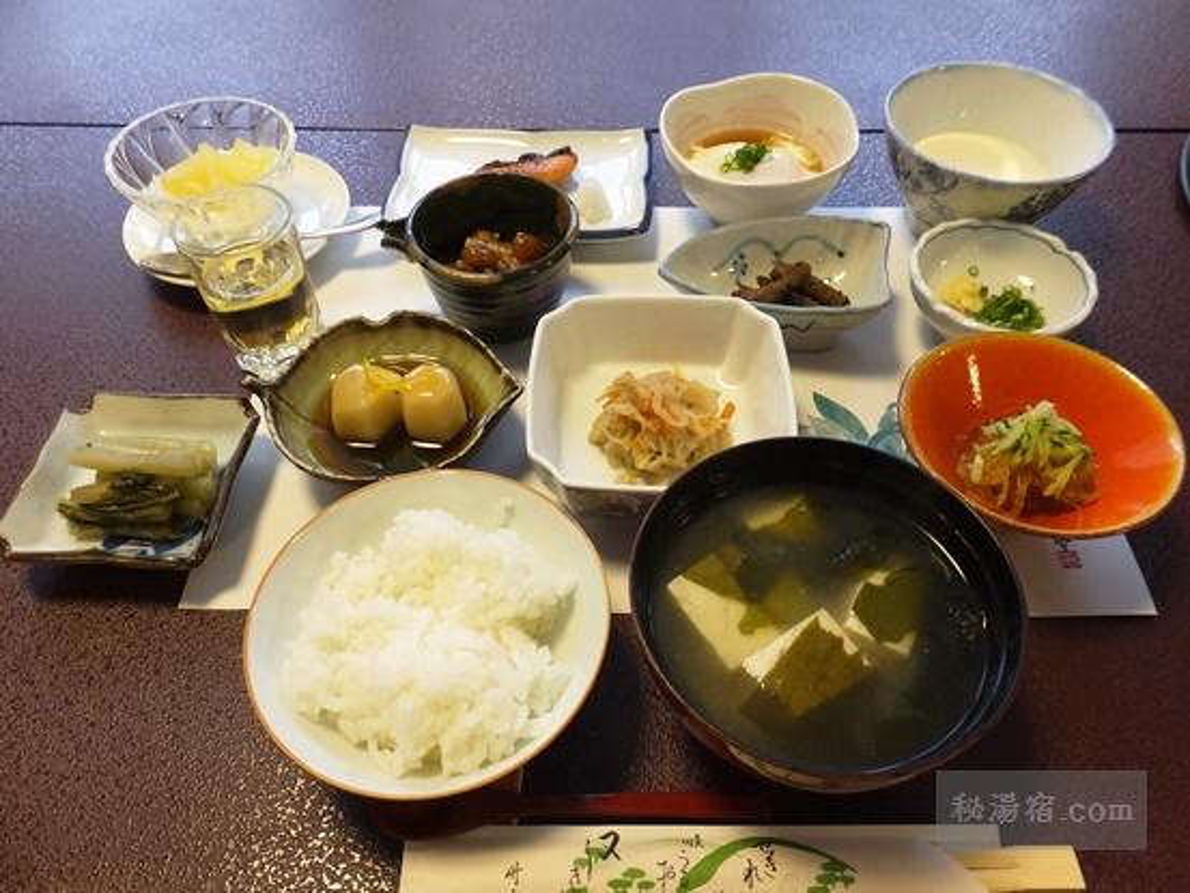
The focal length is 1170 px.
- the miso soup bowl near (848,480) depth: 0.378 meters.
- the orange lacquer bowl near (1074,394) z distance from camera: 0.421 meters.
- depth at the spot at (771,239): 0.499 meters.
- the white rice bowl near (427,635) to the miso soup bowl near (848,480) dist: 0.144 meters.
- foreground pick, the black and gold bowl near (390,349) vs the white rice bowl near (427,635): The white rice bowl.
